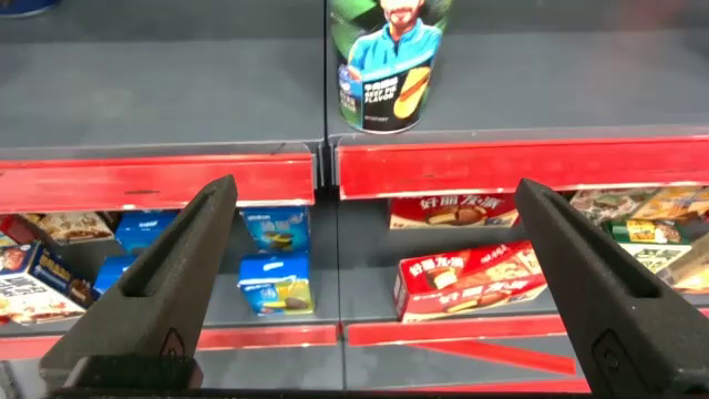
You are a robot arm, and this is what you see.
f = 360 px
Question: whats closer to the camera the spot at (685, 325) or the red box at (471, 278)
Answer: The spot at (685, 325).

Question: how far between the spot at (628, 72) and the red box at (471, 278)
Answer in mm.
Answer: About 335 mm.

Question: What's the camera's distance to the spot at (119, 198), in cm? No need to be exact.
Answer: About 28 cm.

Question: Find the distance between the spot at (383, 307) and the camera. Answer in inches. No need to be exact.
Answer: About 25 in.

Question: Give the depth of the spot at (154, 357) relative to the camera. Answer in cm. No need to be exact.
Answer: About 6 cm.

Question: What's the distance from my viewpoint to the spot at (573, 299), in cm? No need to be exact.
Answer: About 9 cm.

